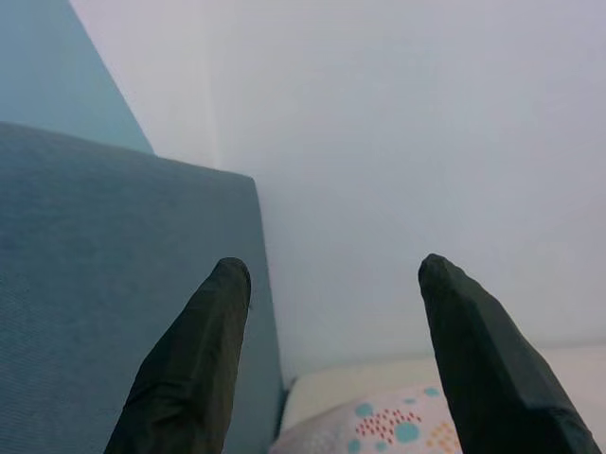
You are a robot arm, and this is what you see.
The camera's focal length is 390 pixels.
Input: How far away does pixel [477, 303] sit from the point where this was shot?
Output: The camera is 3.0in from pixel [477, 303].
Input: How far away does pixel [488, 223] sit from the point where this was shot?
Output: The camera is 32.2in from pixel [488, 223].
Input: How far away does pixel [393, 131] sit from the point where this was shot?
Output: The camera is 31.7in from pixel [393, 131].
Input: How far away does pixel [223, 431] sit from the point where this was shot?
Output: The camera is 2.9in from pixel [223, 431].
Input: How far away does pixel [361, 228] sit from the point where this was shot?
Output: The camera is 32.7in from pixel [361, 228].
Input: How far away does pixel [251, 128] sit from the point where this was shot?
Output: The camera is 32.1in from pixel [251, 128].
